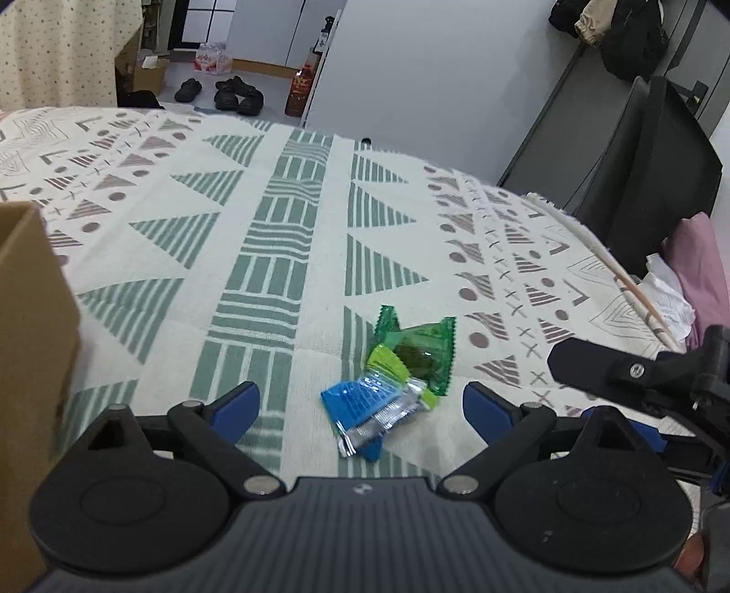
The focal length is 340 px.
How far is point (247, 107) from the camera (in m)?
1.364
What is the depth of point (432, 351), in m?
0.195
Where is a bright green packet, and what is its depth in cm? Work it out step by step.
Pixel: (424, 349)
Edge pixels: (373, 343), (453, 357)
Size in pixels = √((453 − 373)² + (357 − 343)²) = 81 px
Actual size ≈ 5.0 cm
Depth = focal length × actual size / size in pixels = 340 × 5.0 / 81 = 21.0 cm
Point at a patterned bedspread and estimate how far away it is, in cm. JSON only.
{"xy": [224, 252], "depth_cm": 23.1}
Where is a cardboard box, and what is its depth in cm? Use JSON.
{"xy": [148, 79], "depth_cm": 120.2}
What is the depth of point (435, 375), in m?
0.193
